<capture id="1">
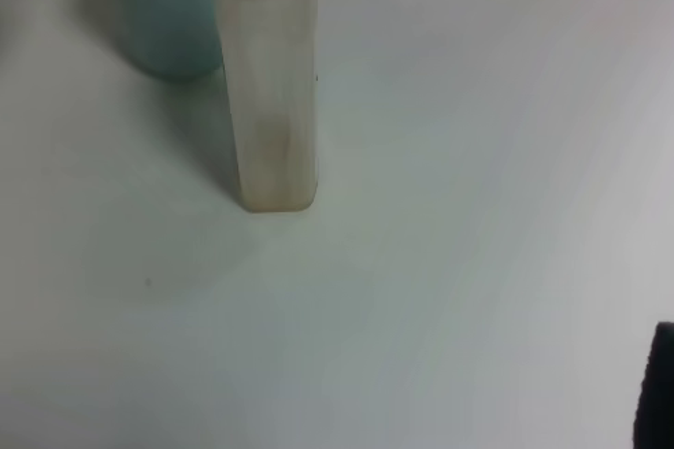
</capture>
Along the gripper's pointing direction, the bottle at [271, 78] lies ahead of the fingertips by 9 in.
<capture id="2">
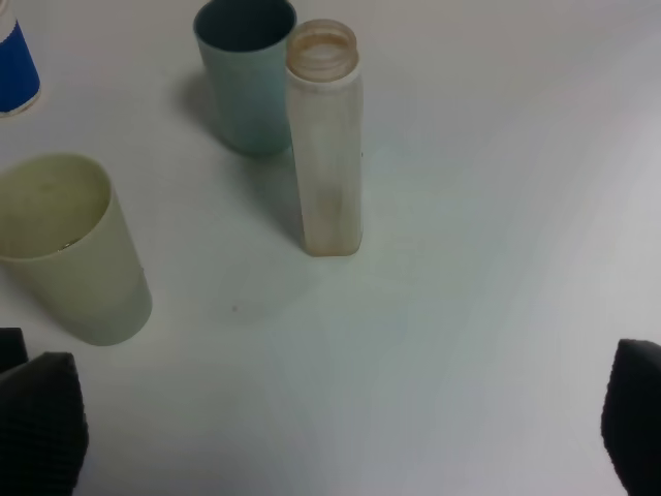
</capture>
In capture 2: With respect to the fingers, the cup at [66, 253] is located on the left.
